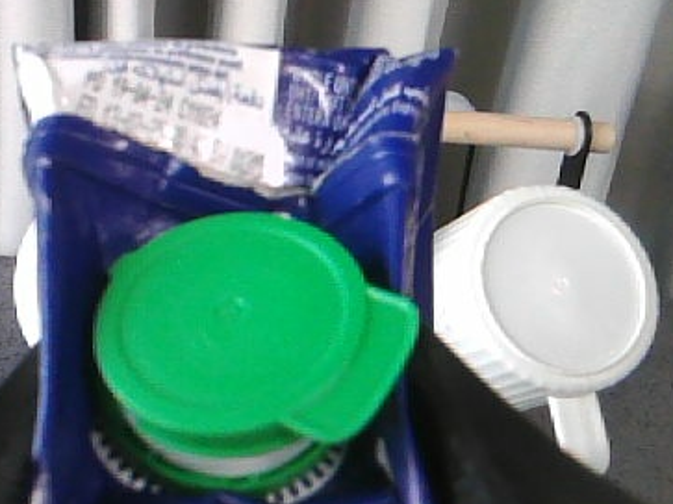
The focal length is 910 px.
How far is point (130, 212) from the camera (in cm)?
10.0
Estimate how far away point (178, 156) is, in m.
0.103
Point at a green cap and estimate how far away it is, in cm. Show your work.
Position in the image: (232, 340)
Edges: (95, 336), (416, 336)
Apparent size = 416 − 95 = 321 px
Physical size ≈ 3.2 cm
Depth = focal length × physical size / apparent size = 910 × 3.2 / 321 = 9.1 cm
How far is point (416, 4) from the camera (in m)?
0.498
